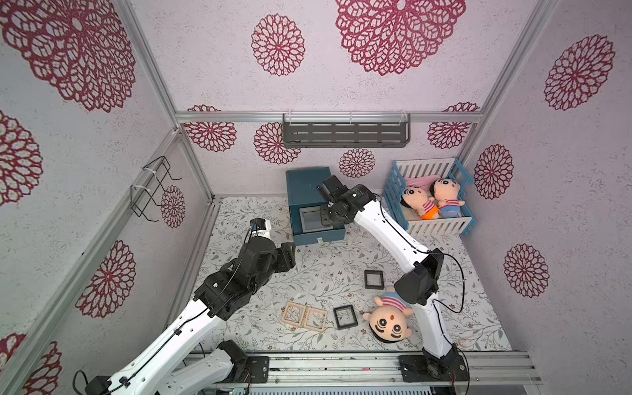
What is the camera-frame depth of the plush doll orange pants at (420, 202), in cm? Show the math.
Opposite edges: (402, 191), (438, 214)
Actual size ≈ 18.0 cm
Apparent size = sqrt((438 - 402)^2 + (214 - 191)^2) = 43 px
Focal length ≈ 240 px
Distance = focal length * actual size / apparent size = 240 * 18.0 / 43 = 100.5 cm
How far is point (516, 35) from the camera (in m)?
0.770
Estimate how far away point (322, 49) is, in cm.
79.2
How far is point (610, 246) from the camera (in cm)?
56.7
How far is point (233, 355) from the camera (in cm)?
65.2
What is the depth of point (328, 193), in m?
0.674
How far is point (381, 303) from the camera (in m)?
0.843
